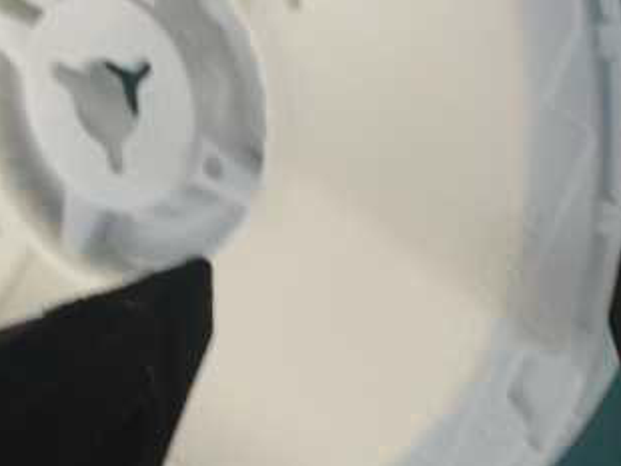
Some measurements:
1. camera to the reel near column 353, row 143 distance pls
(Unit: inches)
Depth: 7 in.
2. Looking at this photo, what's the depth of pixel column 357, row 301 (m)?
The camera is 0.19 m from pixel column 357, row 301.
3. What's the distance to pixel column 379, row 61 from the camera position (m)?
0.18 m.
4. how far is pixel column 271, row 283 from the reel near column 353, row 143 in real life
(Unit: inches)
It comes to 1 in.
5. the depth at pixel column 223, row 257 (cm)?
I'd say 20 cm.
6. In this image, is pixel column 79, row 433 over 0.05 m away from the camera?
yes
